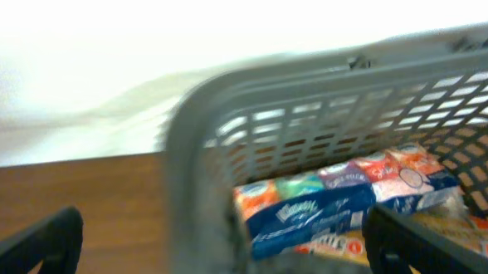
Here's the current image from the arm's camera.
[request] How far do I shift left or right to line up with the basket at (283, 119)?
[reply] Right by 5 cm.
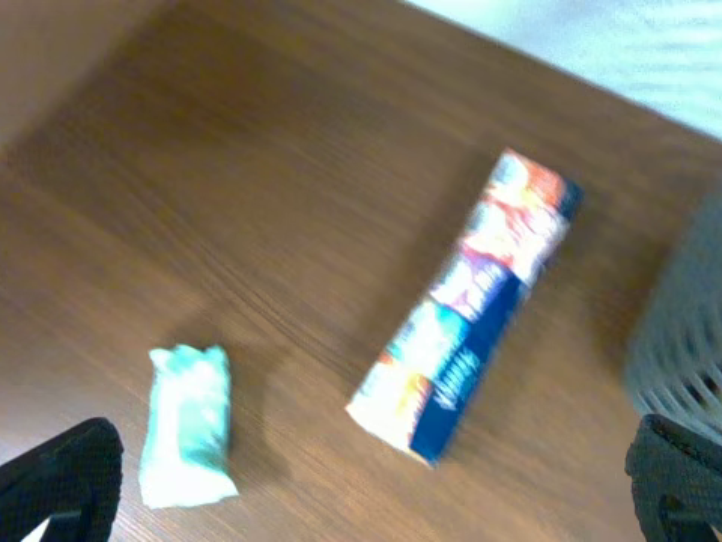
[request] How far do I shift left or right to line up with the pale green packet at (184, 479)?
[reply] Left by 15 cm.
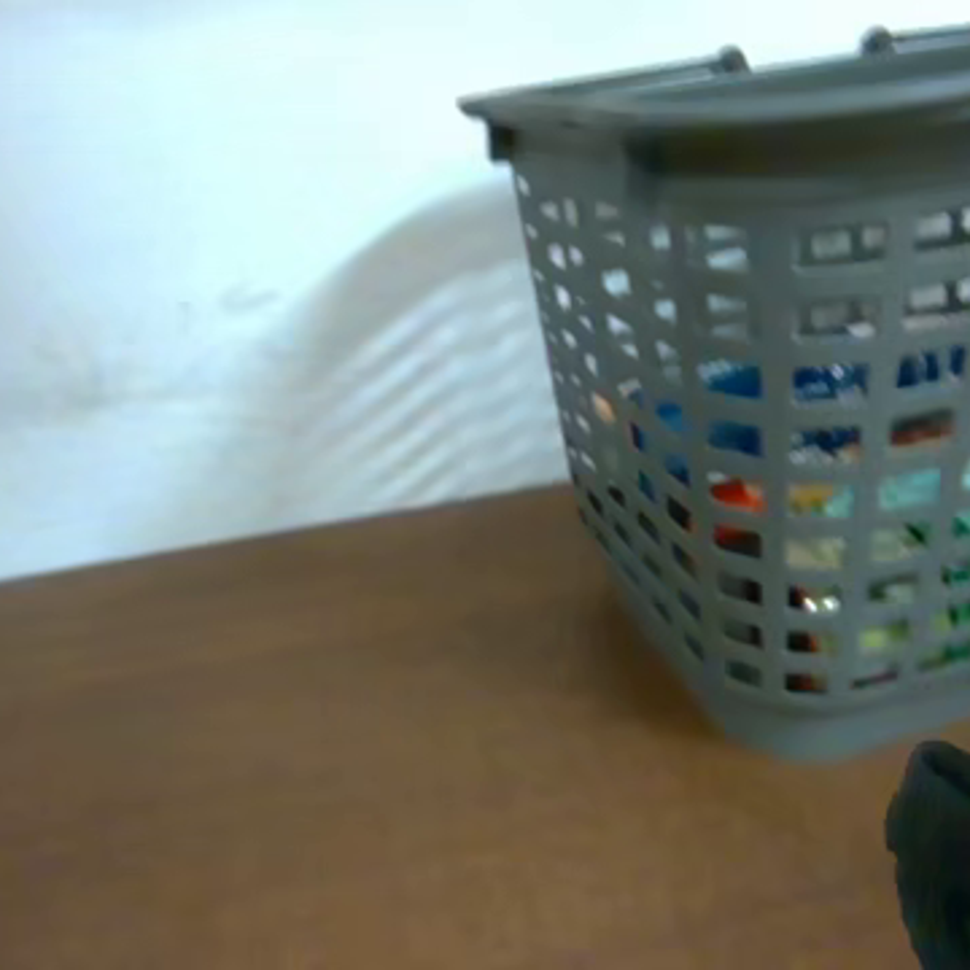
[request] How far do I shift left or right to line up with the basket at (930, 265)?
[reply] Right by 14 cm.
